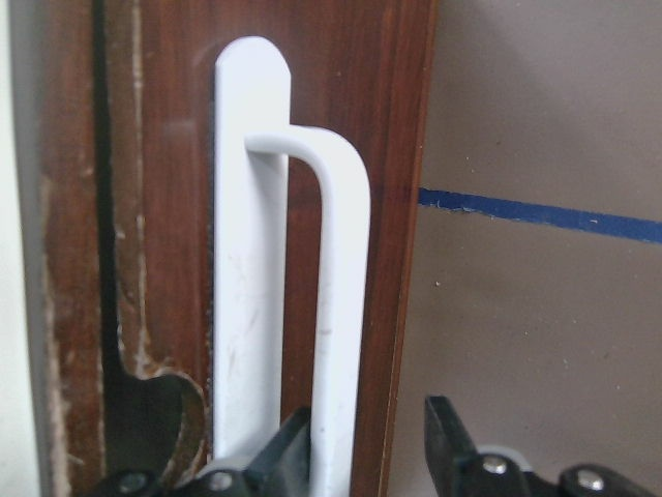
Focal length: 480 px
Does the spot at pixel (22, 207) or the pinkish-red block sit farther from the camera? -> I don't see any pinkish-red block in this image.
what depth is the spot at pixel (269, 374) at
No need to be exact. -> approximately 16 cm
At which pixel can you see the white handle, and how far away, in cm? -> (337, 311), 12 cm
